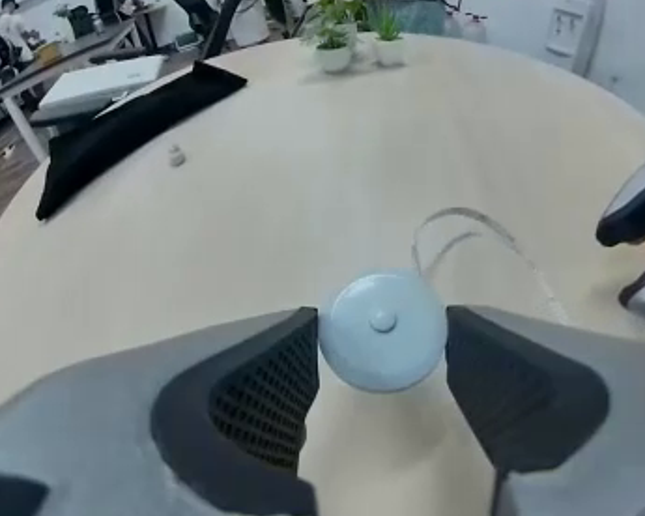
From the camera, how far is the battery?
No battery visible

Under 3 m from the camera, the surface at (520, 8)?
Yes

camera to the surface at (473, 401) distance pls
0.099 m

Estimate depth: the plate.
Not in this picture

